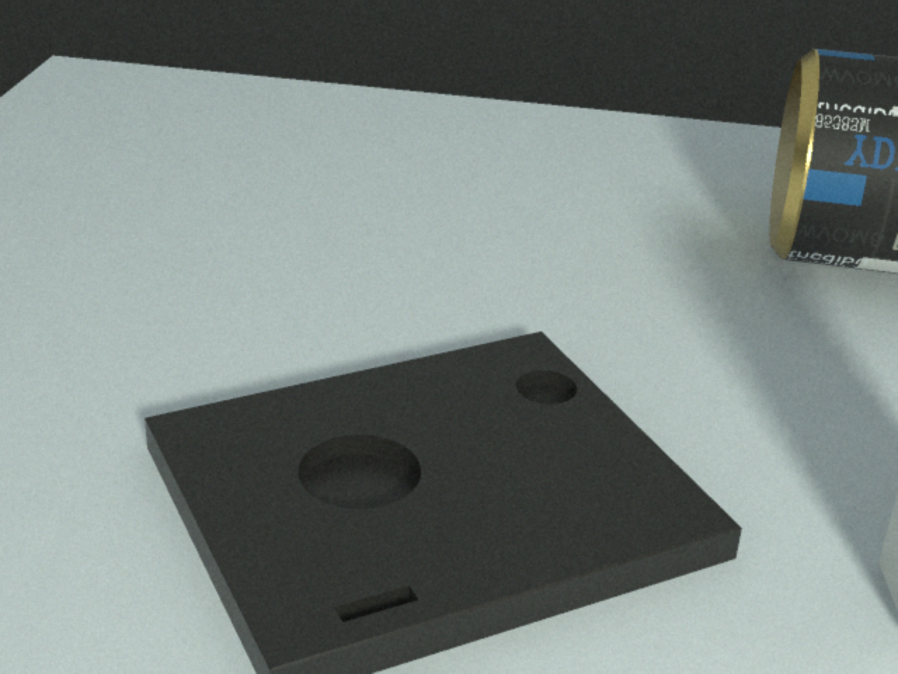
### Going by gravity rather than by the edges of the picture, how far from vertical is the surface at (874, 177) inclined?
14°

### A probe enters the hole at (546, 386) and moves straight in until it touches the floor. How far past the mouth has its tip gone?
0.005 m

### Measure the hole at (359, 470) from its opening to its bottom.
0.006 m

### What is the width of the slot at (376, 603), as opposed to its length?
0.005 m

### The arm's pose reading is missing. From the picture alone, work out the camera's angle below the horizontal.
31°

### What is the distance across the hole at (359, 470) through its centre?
0.032 m

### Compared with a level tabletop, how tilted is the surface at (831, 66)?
12°

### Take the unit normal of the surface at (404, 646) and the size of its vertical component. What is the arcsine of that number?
0°

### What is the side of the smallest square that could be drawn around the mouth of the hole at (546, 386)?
0.018 m

